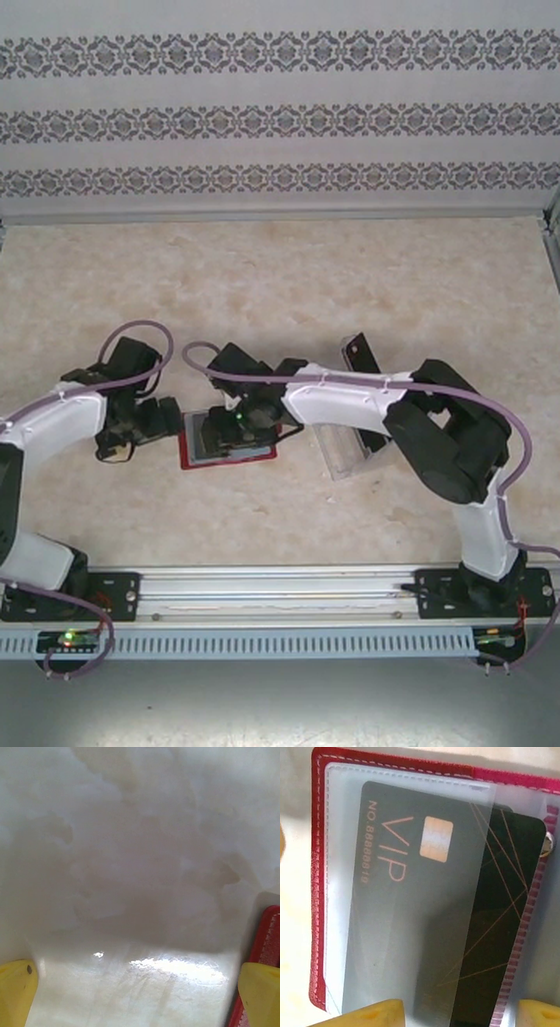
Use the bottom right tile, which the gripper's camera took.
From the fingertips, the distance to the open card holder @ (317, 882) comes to 75 mm.
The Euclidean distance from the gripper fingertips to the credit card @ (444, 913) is 32 mm.
